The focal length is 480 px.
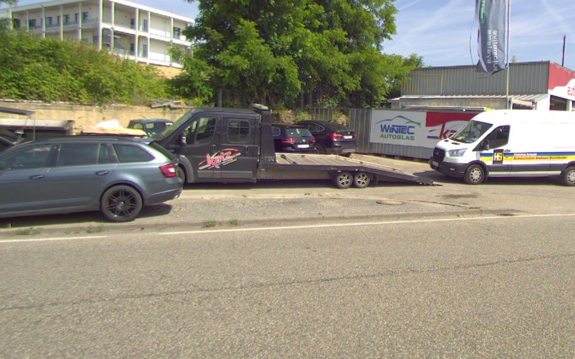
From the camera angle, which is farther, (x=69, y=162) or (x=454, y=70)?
(x=454, y=70)

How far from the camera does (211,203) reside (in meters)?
10.6

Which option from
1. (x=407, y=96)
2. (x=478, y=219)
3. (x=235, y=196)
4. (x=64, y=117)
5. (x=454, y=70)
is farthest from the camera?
(x=454, y=70)

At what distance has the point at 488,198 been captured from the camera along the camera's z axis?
12.4m

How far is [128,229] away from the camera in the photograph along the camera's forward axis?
28.7 ft

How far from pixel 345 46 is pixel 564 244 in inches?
861

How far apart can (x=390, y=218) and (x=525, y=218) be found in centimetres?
292

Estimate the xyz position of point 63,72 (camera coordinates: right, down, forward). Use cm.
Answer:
(-764, -359, 1761)

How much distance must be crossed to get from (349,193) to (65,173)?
22.0 ft

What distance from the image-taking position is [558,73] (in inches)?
926

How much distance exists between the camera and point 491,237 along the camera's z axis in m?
7.68

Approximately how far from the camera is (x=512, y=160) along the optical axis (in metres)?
15.2

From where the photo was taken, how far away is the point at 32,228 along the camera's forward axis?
8.37 m

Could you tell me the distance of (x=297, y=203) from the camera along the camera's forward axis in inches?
432

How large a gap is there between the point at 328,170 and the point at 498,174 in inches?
273

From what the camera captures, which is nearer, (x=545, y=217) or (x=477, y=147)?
(x=545, y=217)

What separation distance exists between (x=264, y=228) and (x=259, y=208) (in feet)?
5.17

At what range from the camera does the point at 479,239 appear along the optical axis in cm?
756

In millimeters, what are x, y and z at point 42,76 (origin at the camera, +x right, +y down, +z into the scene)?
(-8278, -3442, 17518)

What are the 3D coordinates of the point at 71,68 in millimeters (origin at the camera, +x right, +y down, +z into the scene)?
(-7778, -3934, 18508)

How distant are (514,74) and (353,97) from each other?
8895mm

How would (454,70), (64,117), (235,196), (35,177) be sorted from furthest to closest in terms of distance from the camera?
(454,70), (64,117), (235,196), (35,177)

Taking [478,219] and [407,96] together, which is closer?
[478,219]
